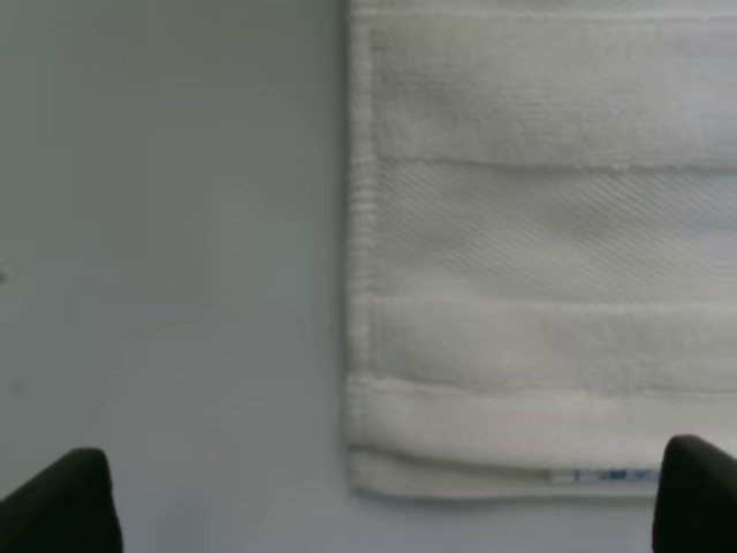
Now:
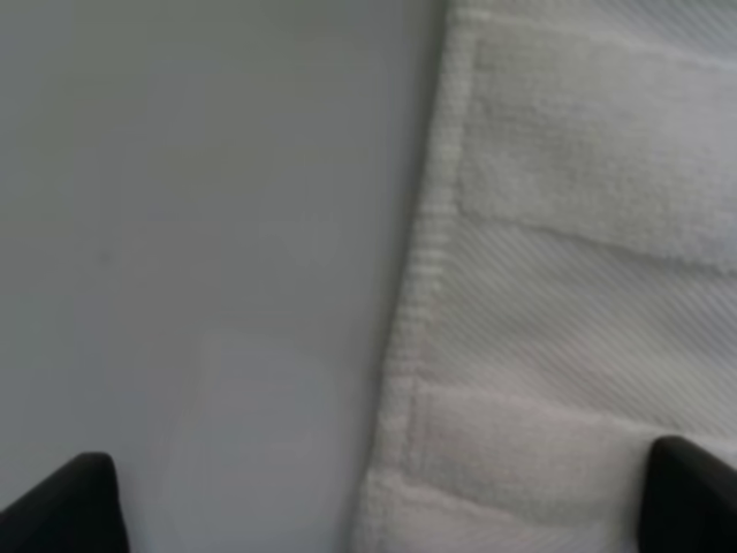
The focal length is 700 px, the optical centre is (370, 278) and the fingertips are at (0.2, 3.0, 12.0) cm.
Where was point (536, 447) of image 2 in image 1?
[467, 331]
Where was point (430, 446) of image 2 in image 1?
[387, 344]
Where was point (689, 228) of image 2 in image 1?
[544, 139]
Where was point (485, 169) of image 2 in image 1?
[390, 122]
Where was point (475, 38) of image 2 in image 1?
[368, 29]
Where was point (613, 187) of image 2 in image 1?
[484, 118]
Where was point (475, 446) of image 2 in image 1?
[421, 338]
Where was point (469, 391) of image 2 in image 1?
[409, 296]
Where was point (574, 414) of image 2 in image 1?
[493, 302]
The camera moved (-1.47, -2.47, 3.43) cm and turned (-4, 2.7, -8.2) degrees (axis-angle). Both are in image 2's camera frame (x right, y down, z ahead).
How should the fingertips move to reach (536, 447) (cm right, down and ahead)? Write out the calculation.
In image 1: (467, 331)
Lens distortion: small
With the camera's turn undone = (467, 331) rotated by (4, -2.7, 8.2) degrees = (428, 293)
Parallax in y = 293 − 447 = -154 px
Pixels from centre = 293 − 278 = 15 px
Depth = (focal length × move down − pixels from centre × move ahead) / parallax = (700 × (-2.47) − 15 × 3.43) / (-154) = (-1729 − 51.45) / (-154) = -1780.45 / (-154) = 11.6 cm
Right of the camera = (x − centre x) × depth / focal length = (536 − 370) × 11.6 / 700 = 2.8 cm
Down from the camera = (y − centre y) × depth / focal length = (447 − 278) × 11.6 / 700 = 2.8 cm
Offset = (right, down, depth) − fingertips = (2.8, 2.8, 11.6) − (0.2, 3.0, 12.0) = (2.6, -0.2, -0.4) cm
Would closing now pinch that exact spot? maybe
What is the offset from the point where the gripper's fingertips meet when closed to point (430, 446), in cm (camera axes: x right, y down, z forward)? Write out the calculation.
In image 1: (387, 344)
Lens distortion: small
With the camera's turn undone = (387, 344) rotated by (4, -2.7, 8.2) degrees = (348, 294)
Parallax in y = 294 − 446 = -152 px
Pixels from centre = 294 − 278 = 16 px
Depth = (focal length × move down − pixels from centre × move ahead) / parallax = (700 × (-2.47) − 16 × 3.43) / (-152) = (-1729 − 54.88) / (-152) = -1783.88 / (-152) = 11.7 cm
Right of the camera = (x − centre x) × depth / focal length = (430 − 370) × 11.7 / 700 = 1.0 cm
Down from the camera = (y − centre y) × depth / focal length = (446 − 278) × 11.7 / 700 = 2.8 cm
Offset = (right, down, depth) − fingertips = (1.0, 2.8, 11.7) − (0.2, 3.0, 12.0) = (0.8, -0.2, -0.3) cm
Would closing now pinch that exact spot? yes
